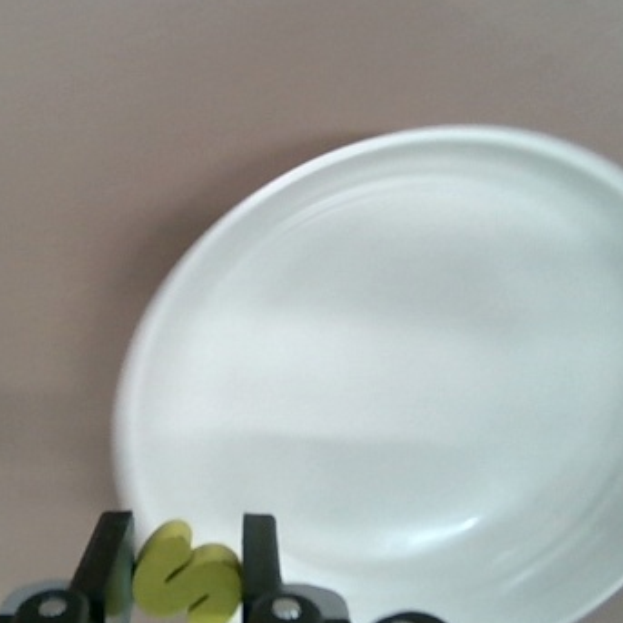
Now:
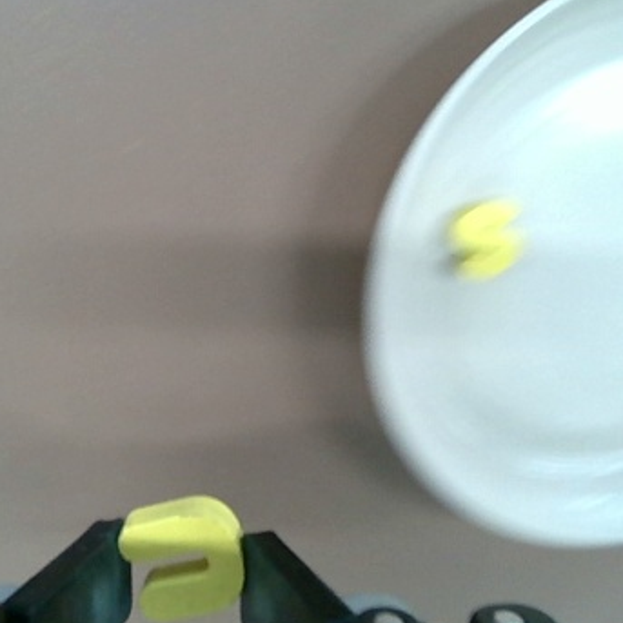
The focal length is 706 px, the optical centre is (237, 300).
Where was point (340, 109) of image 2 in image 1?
[119, 247]
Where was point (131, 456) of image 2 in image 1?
out of view
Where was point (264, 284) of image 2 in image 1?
[52, 400]
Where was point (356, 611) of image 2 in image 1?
on the gripper
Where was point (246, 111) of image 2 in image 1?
[27, 245]
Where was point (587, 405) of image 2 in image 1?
[380, 533]
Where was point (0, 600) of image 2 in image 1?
on the gripper
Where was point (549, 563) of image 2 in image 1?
out of view
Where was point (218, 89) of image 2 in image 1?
[1, 224]
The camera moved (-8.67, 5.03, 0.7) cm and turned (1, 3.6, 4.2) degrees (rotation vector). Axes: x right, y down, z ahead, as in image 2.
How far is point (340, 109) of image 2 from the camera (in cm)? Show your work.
In image 1: (119, 247)
Lens distortion: small
With the camera's turn undone = (119, 247) rotated by (-1, -3.6, -4.2) degrees = (70, 269)
Disparity in x = 70 - 340 = -270 px
Pixels from centre = 70 - 237 = -167 px
Depth = (focal length × move right - pixels from centre × move ahead) / disparity = (706 × (-8.67) - (-167) × 0.7) / (-270) = (-6121.02 - (-116.9)) / (-270) = -6004.12 / (-270) = 22.2 cm
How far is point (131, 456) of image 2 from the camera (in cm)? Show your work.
In image 1: out of view, so can't triangulate
Depth by eye ≈ 24.9 cm
